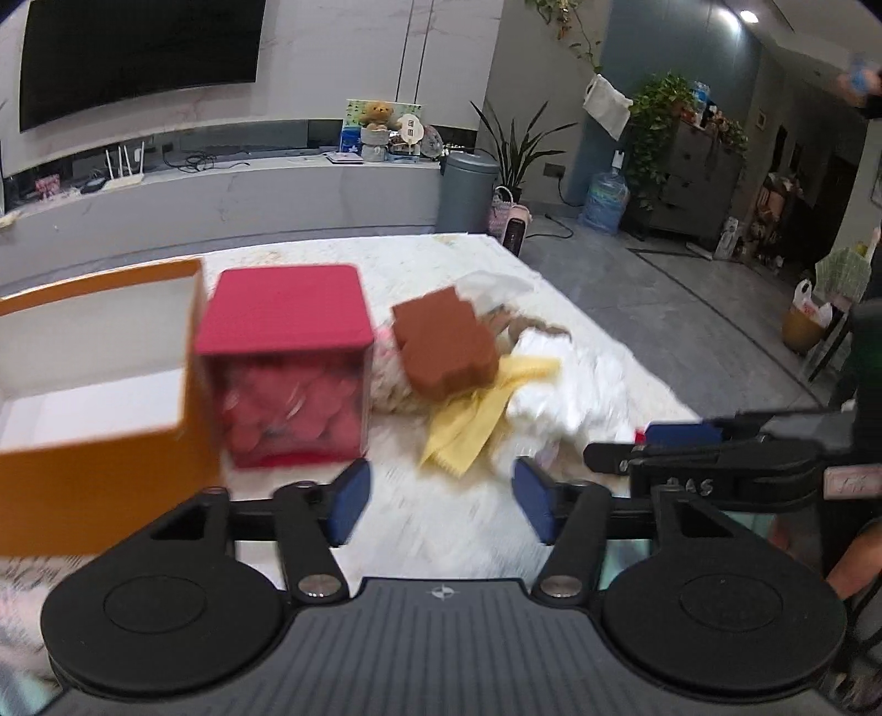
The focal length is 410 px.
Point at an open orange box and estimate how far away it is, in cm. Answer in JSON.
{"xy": [98, 385], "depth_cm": 31.4}
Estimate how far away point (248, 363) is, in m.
0.241
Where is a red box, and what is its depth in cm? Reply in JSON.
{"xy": [286, 364], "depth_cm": 25.0}
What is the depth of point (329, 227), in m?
1.717
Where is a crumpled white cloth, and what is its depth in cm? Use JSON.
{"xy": [568, 385], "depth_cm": 33.1}
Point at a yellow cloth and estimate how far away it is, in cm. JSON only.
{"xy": [474, 418], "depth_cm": 33.3}
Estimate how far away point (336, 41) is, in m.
1.341
